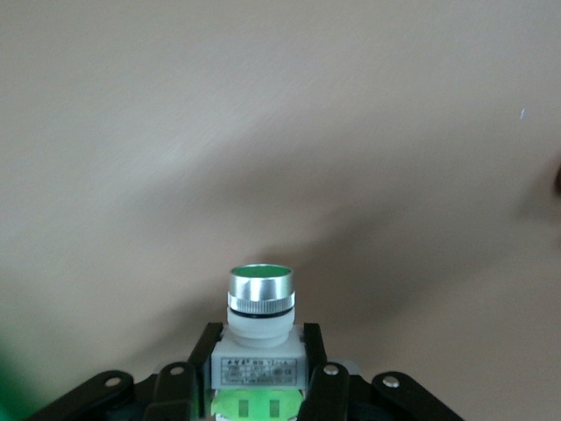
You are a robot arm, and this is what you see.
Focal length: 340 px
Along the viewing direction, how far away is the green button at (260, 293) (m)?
0.132 m
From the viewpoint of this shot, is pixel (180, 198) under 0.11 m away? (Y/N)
N
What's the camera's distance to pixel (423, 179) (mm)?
185 mm
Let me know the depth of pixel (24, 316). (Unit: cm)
18.3 cm
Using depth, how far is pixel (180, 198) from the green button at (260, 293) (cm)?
7.5 cm
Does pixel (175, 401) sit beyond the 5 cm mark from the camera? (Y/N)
Y
